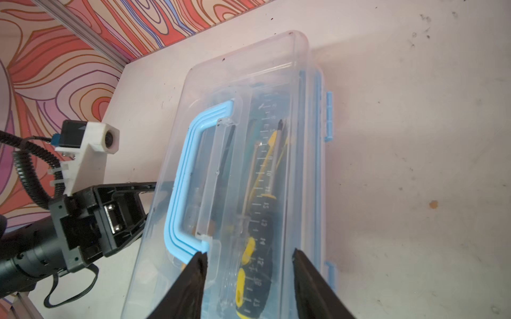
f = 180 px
### Looking at the gripper, is the blue handle at [183, 245] off to its left or its right?
Left.

### how far forward along the gripper's pointing direction is the blue handle at [183, 245] relative to the finger tips
4.0 cm.

